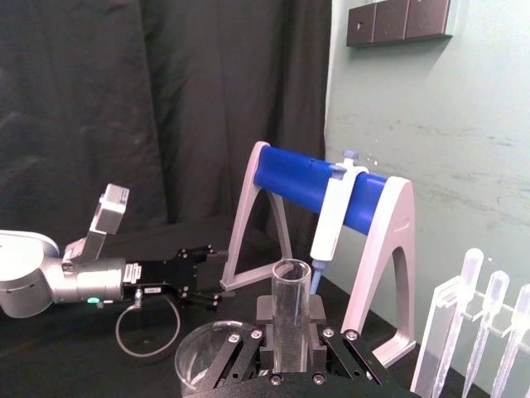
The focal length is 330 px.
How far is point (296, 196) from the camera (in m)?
0.493
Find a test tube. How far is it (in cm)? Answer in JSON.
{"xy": [291, 274], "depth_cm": 14.0}
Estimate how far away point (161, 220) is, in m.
0.907
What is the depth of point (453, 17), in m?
0.644
